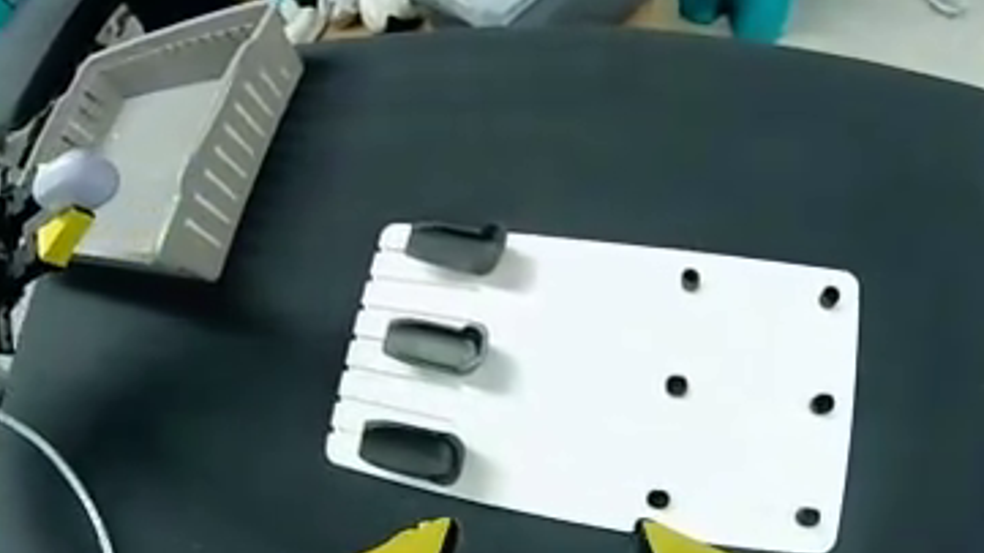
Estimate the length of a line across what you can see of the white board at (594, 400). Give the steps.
Real size ≈ 15.7 cm
Edges: (579, 521), (615, 245)
Size in the image = sqrt((615 - 579)^2 + (521 - 245)^2) = 278 px
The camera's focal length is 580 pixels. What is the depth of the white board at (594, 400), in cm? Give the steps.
Depth = focal length * real size / size in the image = 580 * 15.7 / 278 = 32.8 cm
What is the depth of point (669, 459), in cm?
29.0
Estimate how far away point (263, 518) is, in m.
0.332
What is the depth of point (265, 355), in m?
0.370
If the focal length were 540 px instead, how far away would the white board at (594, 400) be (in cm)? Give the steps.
Depth = focal length * real size / size in the image = 540 * 15.7 / 278 = 30.5 cm
